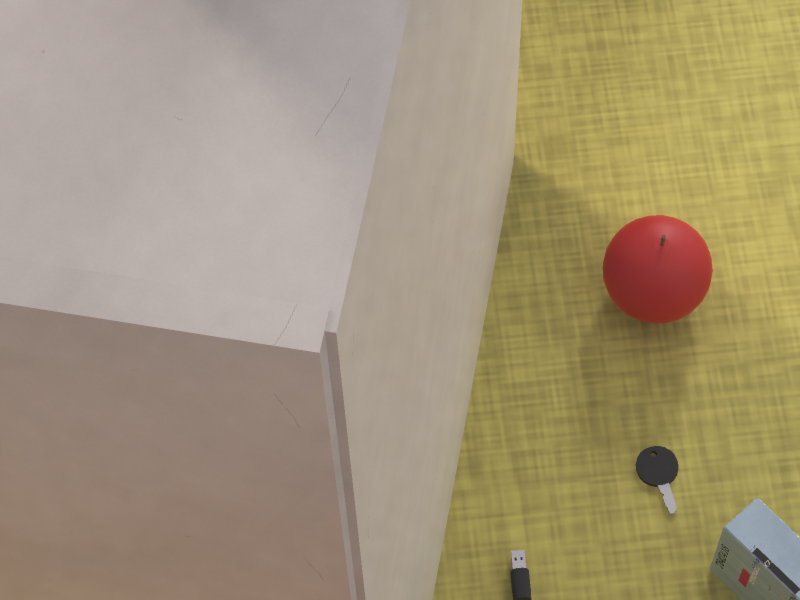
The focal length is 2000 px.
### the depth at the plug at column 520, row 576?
118.7 cm.

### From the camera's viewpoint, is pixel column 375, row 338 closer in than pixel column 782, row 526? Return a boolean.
True

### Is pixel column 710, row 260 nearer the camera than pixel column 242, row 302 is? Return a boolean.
False

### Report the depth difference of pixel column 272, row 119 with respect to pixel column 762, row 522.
-51.6 cm.

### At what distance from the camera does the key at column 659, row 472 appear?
122.5 cm.

